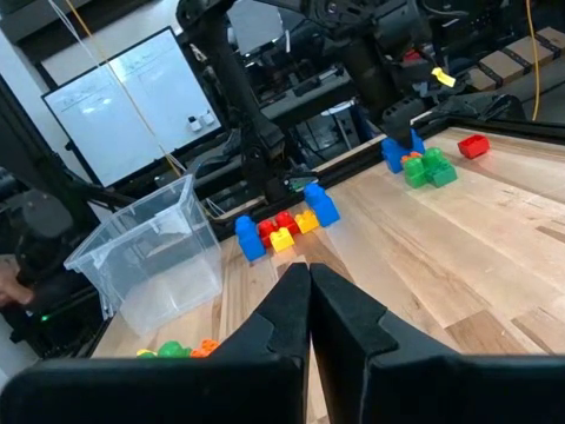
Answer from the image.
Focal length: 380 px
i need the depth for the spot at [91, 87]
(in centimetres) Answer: 325.9 cm
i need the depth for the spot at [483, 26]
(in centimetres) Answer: 230.2 cm
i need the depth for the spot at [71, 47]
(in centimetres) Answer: 328.6 cm
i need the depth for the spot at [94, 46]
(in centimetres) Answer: 327.3 cm
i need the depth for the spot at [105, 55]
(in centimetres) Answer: 333.9 cm
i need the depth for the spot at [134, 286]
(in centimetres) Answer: 51.9 cm
